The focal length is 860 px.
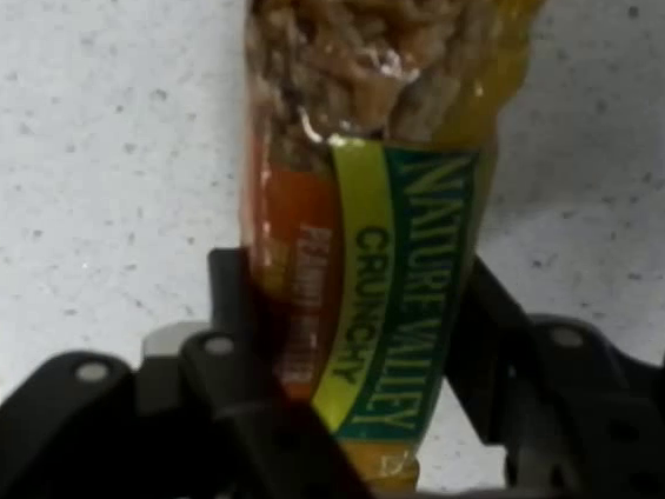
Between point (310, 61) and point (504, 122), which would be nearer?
point (310, 61)

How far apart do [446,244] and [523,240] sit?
65 millimetres

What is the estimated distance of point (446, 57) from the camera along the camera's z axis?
0.126 m

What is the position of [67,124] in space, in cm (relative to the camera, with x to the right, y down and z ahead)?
(-5.8, -2.7, 18.0)

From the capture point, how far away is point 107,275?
0.209 metres

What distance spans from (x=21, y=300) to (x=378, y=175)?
12.2 cm

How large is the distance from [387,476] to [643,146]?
0.275ft

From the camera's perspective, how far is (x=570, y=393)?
0.366ft

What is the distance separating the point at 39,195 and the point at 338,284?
0.087 m

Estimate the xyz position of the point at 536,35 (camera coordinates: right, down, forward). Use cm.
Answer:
(3.8, -4.1, 17.0)

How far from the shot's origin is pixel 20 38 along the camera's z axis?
16.7 cm

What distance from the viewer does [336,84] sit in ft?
0.416

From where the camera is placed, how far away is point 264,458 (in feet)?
0.311

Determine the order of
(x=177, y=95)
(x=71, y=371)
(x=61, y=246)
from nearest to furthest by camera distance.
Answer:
1. (x=71, y=371)
2. (x=177, y=95)
3. (x=61, y=246)

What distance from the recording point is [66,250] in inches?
8.04

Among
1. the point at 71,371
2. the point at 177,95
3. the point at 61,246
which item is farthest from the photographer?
the point at 61,246

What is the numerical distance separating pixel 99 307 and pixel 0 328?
0.031 meters

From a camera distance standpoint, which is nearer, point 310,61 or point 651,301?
point 310,61

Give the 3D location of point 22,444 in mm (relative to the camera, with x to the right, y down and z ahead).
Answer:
(-37, 24, 100)

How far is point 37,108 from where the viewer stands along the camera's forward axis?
0.584 ft

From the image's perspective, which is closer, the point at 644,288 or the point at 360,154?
the point at 360,154

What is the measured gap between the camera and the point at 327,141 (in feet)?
0.429

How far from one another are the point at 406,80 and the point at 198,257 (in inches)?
3.67
